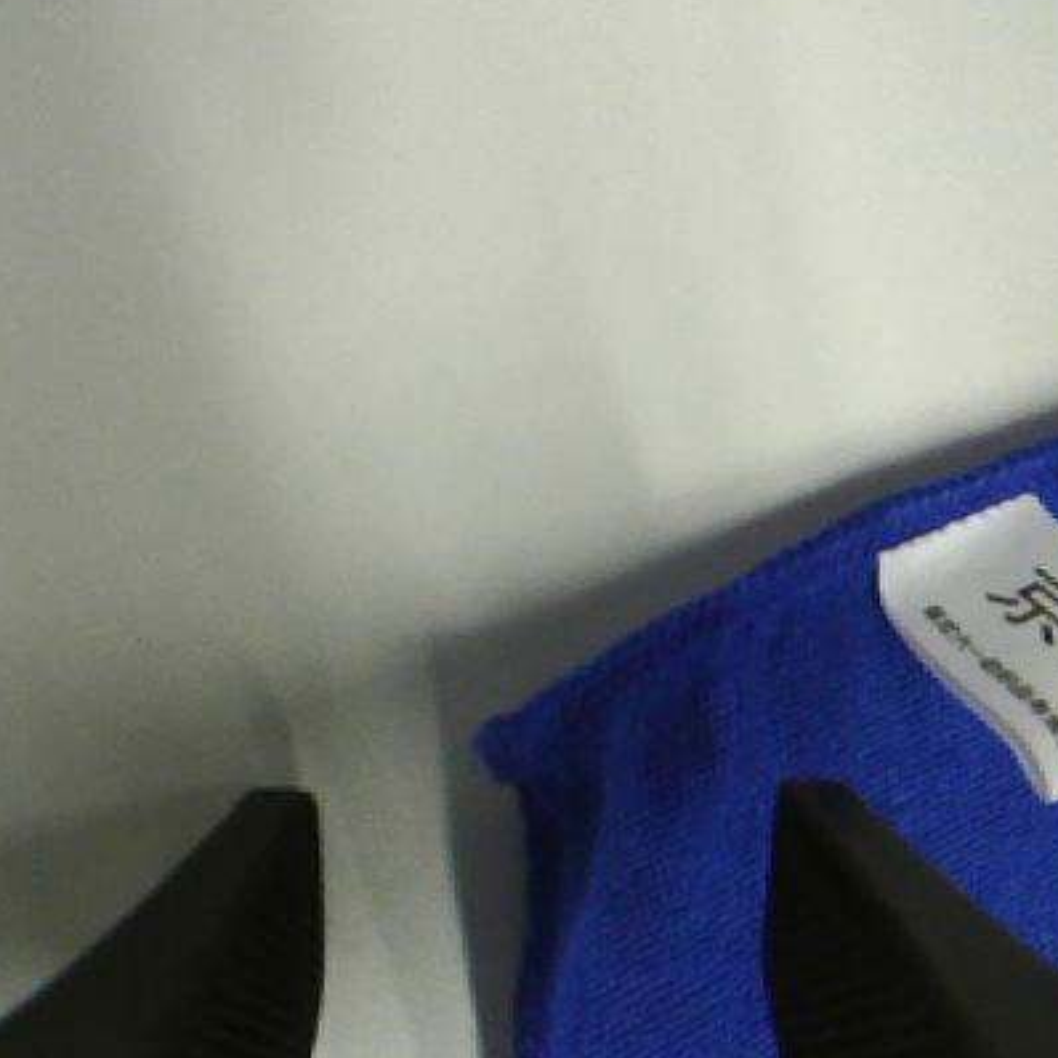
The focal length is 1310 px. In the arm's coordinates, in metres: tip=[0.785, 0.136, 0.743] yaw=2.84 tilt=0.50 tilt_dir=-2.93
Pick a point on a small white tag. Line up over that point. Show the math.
Small white tag: pixel (1011, 610)
Spot straight below the gripper: (463, 825)
Gap right in the image ≈ 0.063 m
Gap up in the image ≈ 0.021 m
Image right, in the arm's axes = (cos(yaw), sin(yaw)) = (cos(2.84), sin(2.84)) = (-0.955, 0.297)
Image up, in the arm's axes = (-sin(yaw), cos(yaw)) = (-0.297, -0.955)
Move = gap right * image right + gap up * image up = 0.063 * (-0.955, 0.297) + 0.021 * (-0.297, -0.955) = (-0.066, -0.001) m
Goal = tip + move = (0.785, 0.136) + (-0.066, -0.001) = (0.719, 0.135) m
Length of the move = sqrt((-0.066)^2 + (-0.001)^2) = 0.066 m
Lined up before the move (within 0.02 m)? 0.066 >= 0.02, so no
